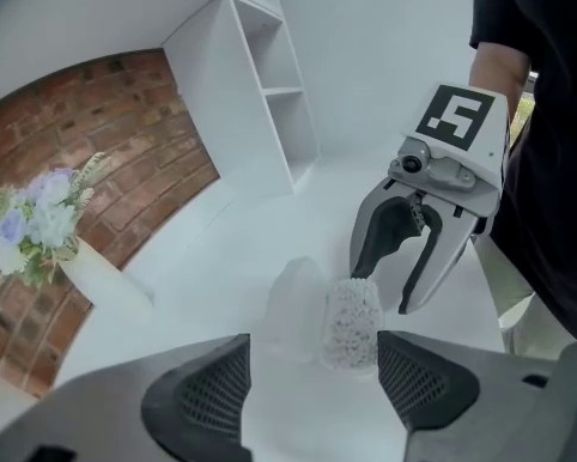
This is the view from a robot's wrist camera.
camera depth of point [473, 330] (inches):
4.4
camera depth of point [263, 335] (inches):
8.0
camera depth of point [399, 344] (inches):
2.3
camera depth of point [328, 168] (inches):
21.9
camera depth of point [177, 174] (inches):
19.8
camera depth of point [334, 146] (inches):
24.8
